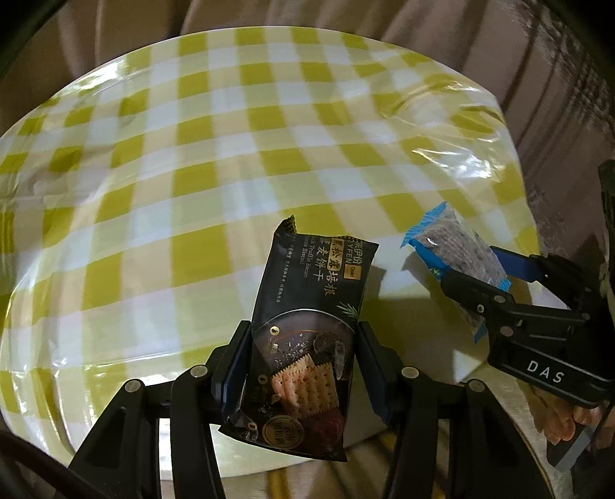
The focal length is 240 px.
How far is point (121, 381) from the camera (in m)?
0.132
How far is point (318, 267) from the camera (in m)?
0.119
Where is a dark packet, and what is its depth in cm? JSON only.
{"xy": [295, 397], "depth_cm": 9.0}
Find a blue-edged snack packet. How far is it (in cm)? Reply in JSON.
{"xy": [442, 238], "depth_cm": 13.1}
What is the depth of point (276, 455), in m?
0.125
